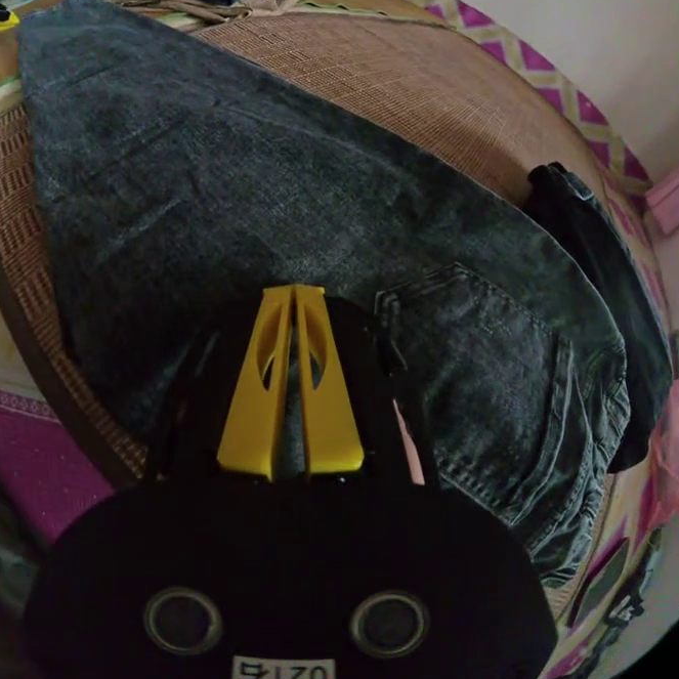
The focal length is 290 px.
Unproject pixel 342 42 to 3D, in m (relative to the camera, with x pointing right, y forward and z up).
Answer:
(0.033, 0.397, 0.598)

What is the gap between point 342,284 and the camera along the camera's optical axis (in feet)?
0.724

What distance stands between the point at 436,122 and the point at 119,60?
50.8cm

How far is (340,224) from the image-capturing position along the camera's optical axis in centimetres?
24.0

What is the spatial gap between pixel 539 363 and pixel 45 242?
434 millimetres

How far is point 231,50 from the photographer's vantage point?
27.4 centimetres

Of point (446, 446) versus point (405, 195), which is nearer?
point (446, 446)

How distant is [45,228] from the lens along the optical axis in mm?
141

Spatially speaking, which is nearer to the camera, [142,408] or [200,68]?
[142,408]

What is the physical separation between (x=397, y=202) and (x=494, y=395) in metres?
0.195

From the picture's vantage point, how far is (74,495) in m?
0.131

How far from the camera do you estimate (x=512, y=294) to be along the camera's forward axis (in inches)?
9.77

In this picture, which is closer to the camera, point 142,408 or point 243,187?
point 142,408

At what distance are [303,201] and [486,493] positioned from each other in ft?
0.926

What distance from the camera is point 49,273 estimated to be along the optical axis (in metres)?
0.145

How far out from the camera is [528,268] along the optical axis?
10.34 inches

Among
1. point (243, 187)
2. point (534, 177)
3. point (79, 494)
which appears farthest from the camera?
point (534, 177)

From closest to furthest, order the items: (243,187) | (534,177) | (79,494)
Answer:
(79,494), (243,187), (534,177)

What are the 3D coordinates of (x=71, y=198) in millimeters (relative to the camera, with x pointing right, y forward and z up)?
(-215, 150, 106)

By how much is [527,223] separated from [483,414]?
20.0 centimetres

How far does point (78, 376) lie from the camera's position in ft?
0.482

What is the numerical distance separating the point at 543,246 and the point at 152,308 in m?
0.361

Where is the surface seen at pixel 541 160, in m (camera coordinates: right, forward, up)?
(0.528, 0.547, 0.412)
